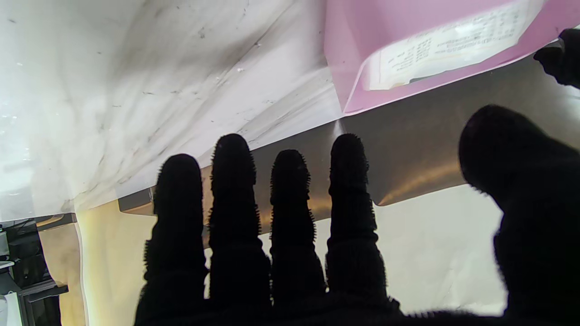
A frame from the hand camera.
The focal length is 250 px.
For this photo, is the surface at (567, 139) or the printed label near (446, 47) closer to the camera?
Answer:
the printed label near (446, 47)
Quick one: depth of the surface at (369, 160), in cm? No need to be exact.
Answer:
about 46 cm
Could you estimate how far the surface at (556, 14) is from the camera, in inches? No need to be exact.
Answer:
about 6 in
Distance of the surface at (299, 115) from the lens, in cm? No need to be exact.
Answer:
about 38 cm
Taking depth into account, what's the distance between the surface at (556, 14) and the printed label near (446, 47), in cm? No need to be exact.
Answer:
about 8 cm
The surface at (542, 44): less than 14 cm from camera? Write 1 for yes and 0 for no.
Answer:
0
